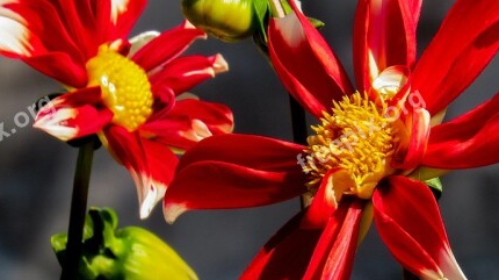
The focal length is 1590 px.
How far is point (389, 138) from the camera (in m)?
0.34
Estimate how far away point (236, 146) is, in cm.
33.6
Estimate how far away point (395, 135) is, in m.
0.34
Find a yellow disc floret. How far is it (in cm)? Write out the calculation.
Location: (352, 145)
Edges: (337, 192), (374, 102)
Size in the image = √((374 − 337)² + (192 − 102)²) = 97 px
Actual size ≈ 2.1 cm
Depth = focal length × actual size / size in the image = 1590 × 2.1 / 97 = 34.4 cm
